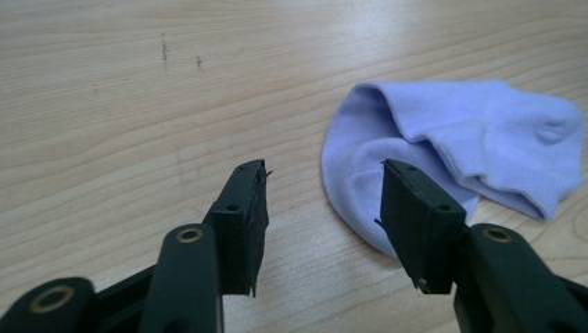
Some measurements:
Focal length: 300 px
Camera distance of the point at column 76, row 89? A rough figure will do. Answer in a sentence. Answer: I'd estimate 18 centimeters.
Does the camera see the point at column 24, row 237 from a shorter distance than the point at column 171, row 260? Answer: no
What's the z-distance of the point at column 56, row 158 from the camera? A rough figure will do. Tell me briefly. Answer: Estimated at 15 centimeters.
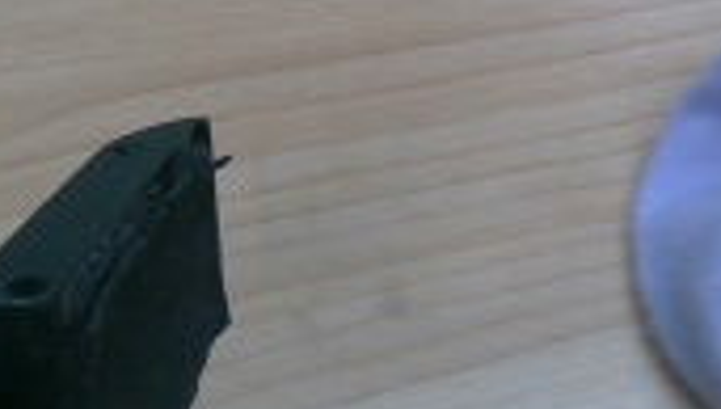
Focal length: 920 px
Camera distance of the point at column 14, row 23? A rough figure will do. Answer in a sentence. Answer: I'd estimate 21 centimeters.
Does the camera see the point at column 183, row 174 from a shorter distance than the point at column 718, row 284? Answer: yes
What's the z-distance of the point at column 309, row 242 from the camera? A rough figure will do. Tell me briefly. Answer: Estimated at 18 centimeters.
